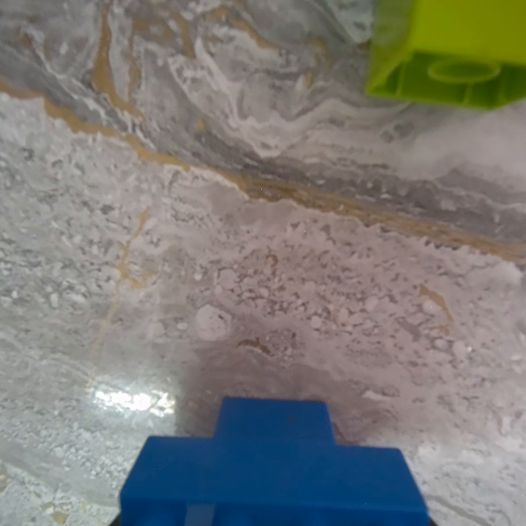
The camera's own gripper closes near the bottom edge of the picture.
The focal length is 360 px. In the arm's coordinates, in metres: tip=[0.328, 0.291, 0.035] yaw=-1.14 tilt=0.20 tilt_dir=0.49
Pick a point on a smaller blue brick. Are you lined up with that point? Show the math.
Smaller blue brick: pixel (275, 423)
Going straight down, the gripper lands at: (266, 520)
Offset right in the picture ≈ 0.002 m
Offset up in the picture ≈ 0.020 m
Picture right, in the arm's axes = (cos(yaw), sin(yaw)) = (cos(-1.14), sin(-1.14)) = (0.418, -0.909)
Picture up, in the arm's axes = (-sin(yaw), cos(yaw)) = (0.909, 0.418)
Move = offset right × picture right + offset up × picture up = 0.002 × (0.418, -0.909) + 0.020 × (0.909, 0.418) = (0.019, 0.007) m
New position = tip + move = (0.328, 0.291) + (0.019, 0.007) = (0.347, 0.298) m
Length of the move = √(0.019² + 0.007²) = 0.02025 m
Lined up (within 0.02 m)? 0.02025 ≥ 0.02, so no
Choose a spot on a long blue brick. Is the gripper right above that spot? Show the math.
Long blue brick: pixel (272, 501)
Going straight down, the gripper lands at: (266, 520)
Offset right in the picture ≈ 0.002 m
Offset up in the picture ≈ 0.020 m
Picture right, in the arm's axes = (cos(yaw), sin(yaw)) = (cos(-1.14), sin(-1.14)) = (0.418, -0.909)
Picture up, in the arm's axes = (-sin(yaw), cos(yaw)) = (0.909, 0.418)
Move = offset right × picture right + offset up × picture up = 0.002 × (0.418, -0.909) + 0.020 × (0.909, 0.418) = (0.019, 0.007) m
New position = tip + move = (0.328, 0.291) + (0.019, 0.007) = (0.347, 0.298) m
Length of the move = √(0.019² + 0.007²) = 0.02025 m
Lined up (within 0.02 m)? 0.02025 ≥ 0.02, so no
